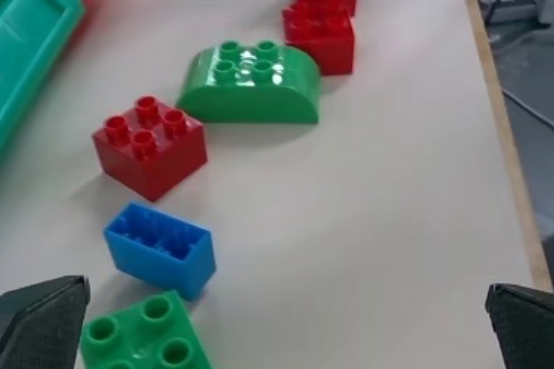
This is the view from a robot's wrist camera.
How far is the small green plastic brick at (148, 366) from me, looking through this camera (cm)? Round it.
About 16 cm
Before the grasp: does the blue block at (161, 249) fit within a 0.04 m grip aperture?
Yes
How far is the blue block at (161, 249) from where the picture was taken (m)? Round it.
About 0.19 m
